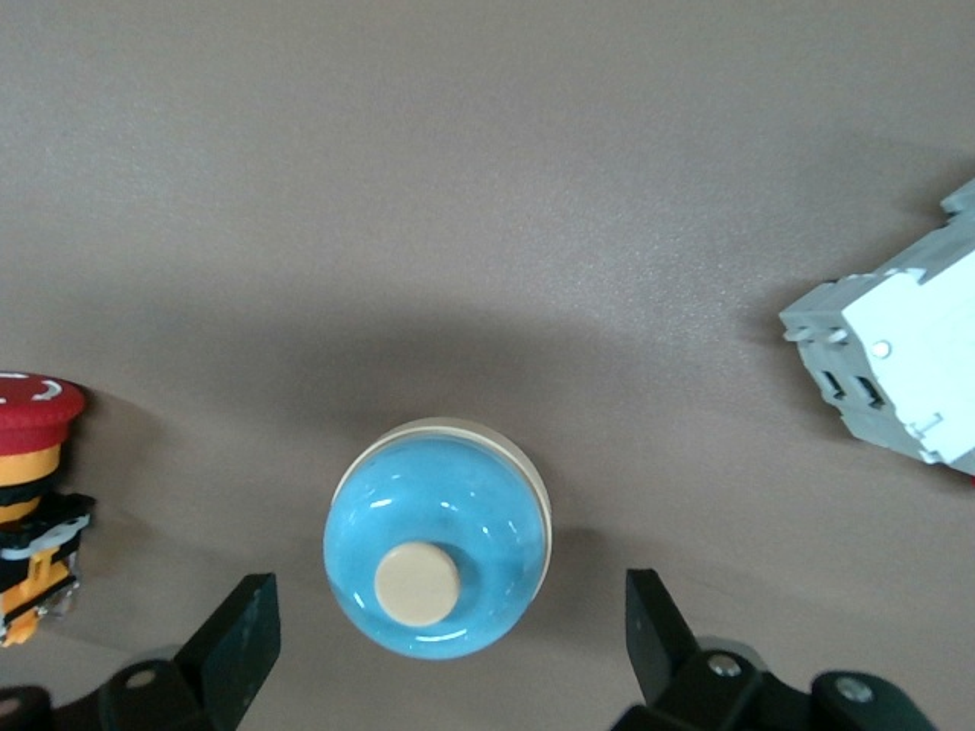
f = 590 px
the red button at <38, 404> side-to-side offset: 0.112 m left.
